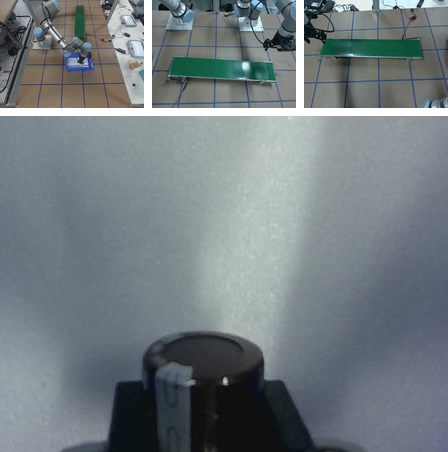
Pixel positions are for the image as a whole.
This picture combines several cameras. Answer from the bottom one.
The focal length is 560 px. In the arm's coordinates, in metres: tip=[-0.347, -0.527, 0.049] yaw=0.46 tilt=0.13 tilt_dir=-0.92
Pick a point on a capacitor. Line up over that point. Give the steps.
Capacitor: pixel (203, 362)
Where the gripper would land: (190, 356)
Error right in the picture ≈ -0.001 m
Error up in the picture ≈ 0.026 m
Picture right, in the arm's axes = (cos(yaw), sin(yaw)) = (cos(0.46), sin(0.46)) = (0.896, 0.444)
Picture up, in the arm's axes = (-sin(yaw), cos(yaw)) = (-0.444, 0.896)
Move = error right * picture right + error up * picture up = -0.001 * (0.896, 0.444) + 0.026 * (-0.444, 0.896) = (-0.012, 0.023) m
Goal = tip + move = (-0.347, -0.527) + (-0.012, 0.023) = (-0.359, -0.504) m
Distance to move = sqrt((-0.012)^2 + 0.023^2) = 0.026 m
Lined up already (within 0.02 m)? 0.026 >= 0.02, so no
